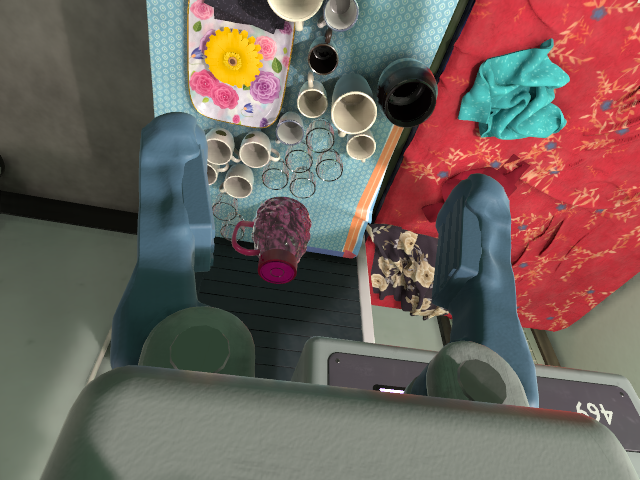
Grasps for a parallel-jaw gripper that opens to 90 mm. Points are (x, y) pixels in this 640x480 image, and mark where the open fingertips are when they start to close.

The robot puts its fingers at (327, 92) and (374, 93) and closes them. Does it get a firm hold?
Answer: Yes

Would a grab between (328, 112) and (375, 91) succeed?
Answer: Yes

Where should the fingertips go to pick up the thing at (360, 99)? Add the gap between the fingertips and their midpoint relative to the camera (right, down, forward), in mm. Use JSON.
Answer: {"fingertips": [[327, 97], [375, 90]], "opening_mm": 90, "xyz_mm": [59, -272, 744]}

